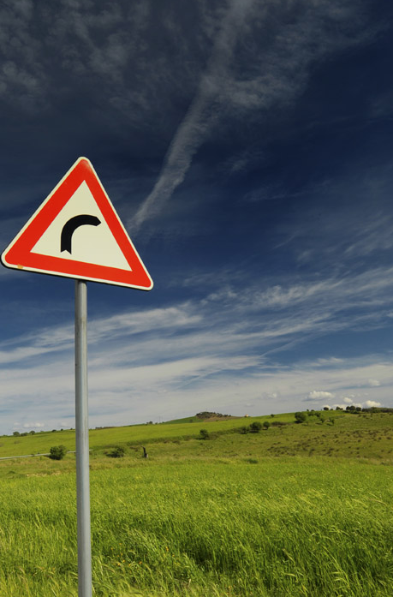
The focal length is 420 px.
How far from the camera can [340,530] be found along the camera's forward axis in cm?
577

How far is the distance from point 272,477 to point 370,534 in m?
16.4

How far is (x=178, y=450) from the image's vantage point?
6446cm

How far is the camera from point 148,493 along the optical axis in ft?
42.8

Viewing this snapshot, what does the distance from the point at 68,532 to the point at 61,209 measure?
23.9 feet

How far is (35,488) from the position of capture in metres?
18.1

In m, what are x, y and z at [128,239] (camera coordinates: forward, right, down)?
(3.36, -0.55, -0.48)

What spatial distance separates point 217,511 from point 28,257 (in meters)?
6.83

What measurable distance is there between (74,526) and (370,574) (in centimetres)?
646

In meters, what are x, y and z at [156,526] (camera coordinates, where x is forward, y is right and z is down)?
(7.63, -0.76, 4.26)

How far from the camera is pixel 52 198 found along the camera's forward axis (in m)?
3.08

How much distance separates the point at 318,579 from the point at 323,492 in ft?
19.0

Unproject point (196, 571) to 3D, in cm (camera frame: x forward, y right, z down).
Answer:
(532, 0, 357)

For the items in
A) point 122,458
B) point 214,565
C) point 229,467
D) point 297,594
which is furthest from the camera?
point 122,458

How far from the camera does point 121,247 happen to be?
328cm

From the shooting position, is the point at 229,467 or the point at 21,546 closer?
the point at 21,546

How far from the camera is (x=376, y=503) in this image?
7.61m

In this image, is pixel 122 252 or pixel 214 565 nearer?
pixel 122 252

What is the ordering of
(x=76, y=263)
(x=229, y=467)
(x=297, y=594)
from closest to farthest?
(x=76, y=263)
(x=297, y=594)
(x=229, y=467)

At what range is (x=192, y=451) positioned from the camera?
61320mm

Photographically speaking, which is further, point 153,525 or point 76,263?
point 153,525

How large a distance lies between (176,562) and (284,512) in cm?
245

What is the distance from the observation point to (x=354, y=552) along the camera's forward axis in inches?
210
